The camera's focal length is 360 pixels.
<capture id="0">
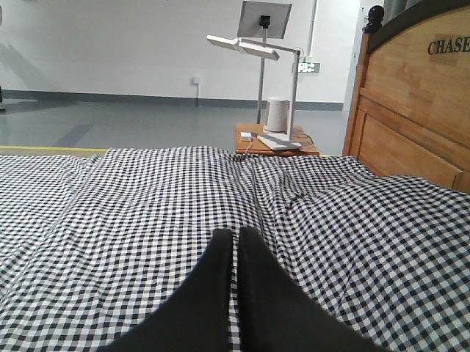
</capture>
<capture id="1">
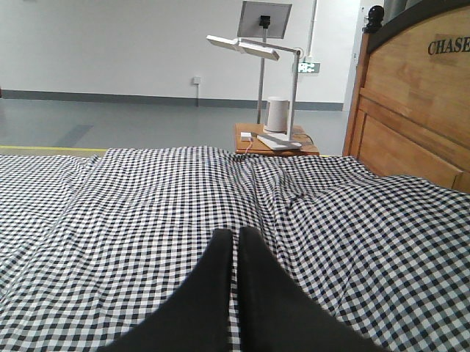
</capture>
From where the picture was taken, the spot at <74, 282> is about 0.719 m away.
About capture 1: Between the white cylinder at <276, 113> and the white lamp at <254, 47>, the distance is 0.548 m.
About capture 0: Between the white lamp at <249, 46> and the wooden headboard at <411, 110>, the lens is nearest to the wooden headboard.
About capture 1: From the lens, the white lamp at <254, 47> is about 1.439 m away.
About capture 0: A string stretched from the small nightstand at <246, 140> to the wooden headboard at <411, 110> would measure 0.856 m.
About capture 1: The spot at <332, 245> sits 0.779 m from the camera.
